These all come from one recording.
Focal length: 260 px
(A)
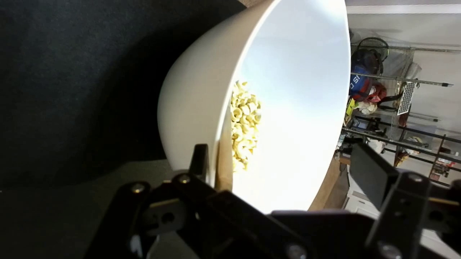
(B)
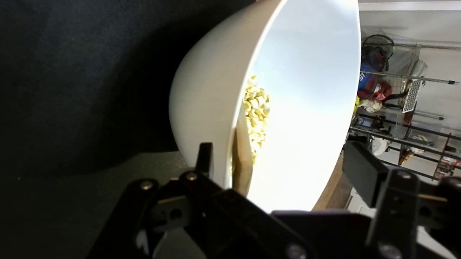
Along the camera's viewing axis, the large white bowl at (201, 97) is 21 centimetres out.
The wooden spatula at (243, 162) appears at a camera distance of 14 centimetres.
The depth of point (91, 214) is 29 centimetres.
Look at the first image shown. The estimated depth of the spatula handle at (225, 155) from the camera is 17 centimetres.
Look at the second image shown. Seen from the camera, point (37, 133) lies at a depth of 23 centimetres.
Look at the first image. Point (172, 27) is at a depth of 31 centimetres.
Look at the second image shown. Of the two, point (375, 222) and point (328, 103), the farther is point (328, 103).
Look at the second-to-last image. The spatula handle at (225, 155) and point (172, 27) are 20 centimetres apart.
